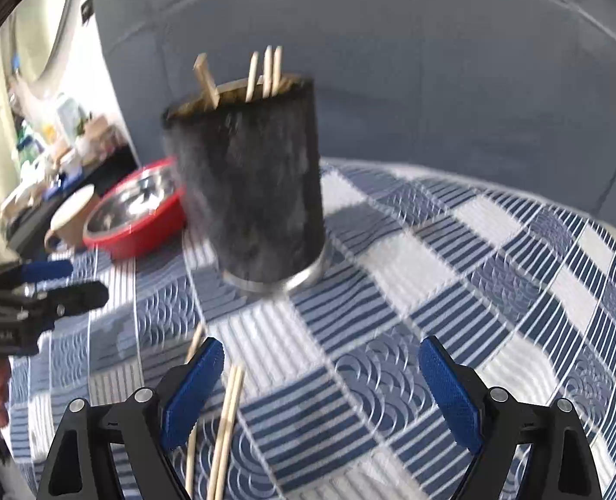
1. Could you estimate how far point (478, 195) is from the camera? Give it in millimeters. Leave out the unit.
303
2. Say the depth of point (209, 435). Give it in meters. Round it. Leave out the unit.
0.14
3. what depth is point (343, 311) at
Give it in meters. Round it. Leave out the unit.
0.21
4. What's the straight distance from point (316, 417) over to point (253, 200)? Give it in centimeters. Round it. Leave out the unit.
15
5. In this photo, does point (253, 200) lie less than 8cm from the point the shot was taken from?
no
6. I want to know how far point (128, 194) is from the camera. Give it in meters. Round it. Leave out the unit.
0.33
